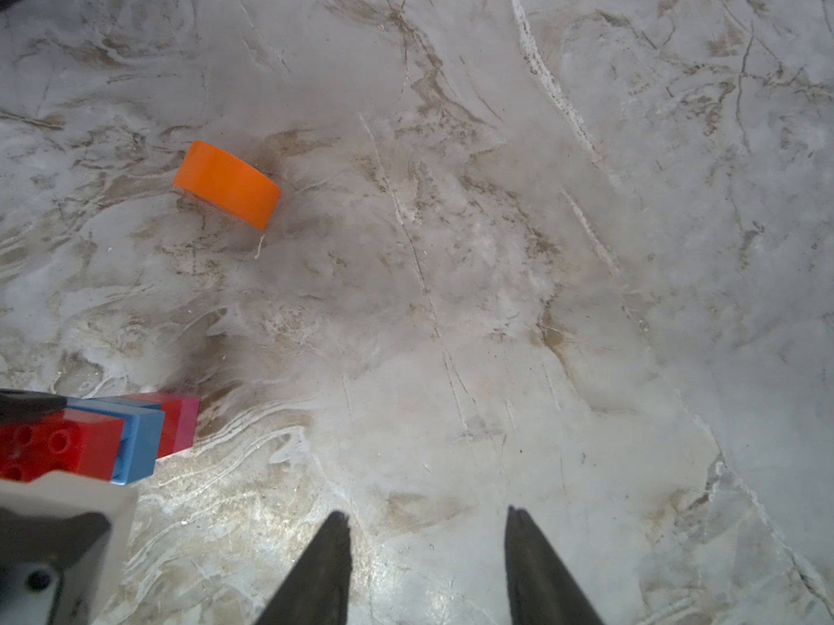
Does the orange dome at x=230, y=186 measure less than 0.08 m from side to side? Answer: Yep
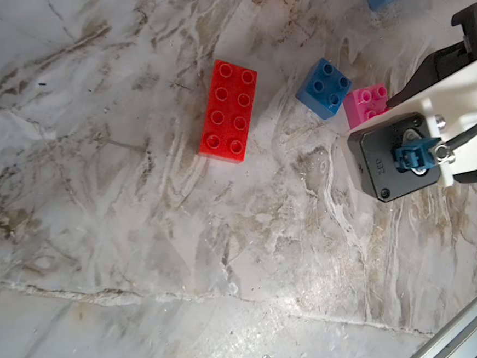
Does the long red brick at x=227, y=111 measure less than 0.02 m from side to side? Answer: Nope
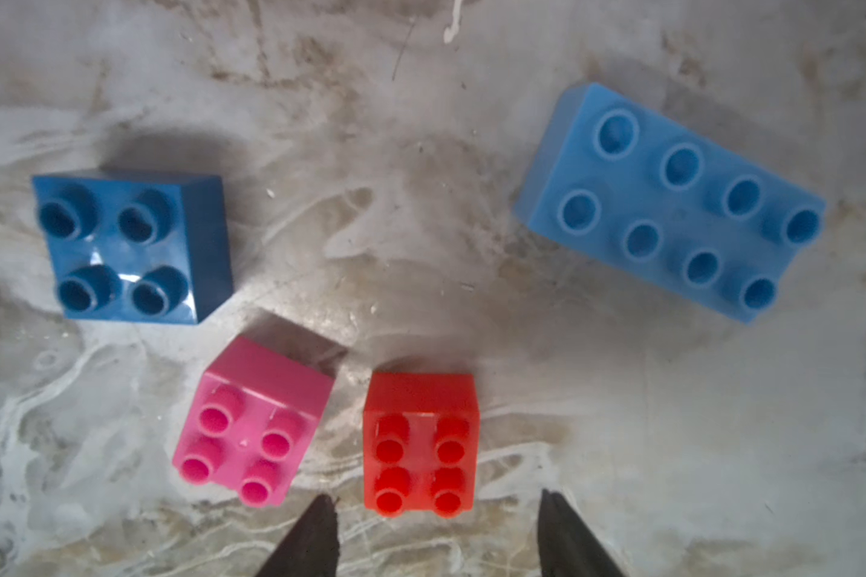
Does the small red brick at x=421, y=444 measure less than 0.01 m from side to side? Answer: Nope
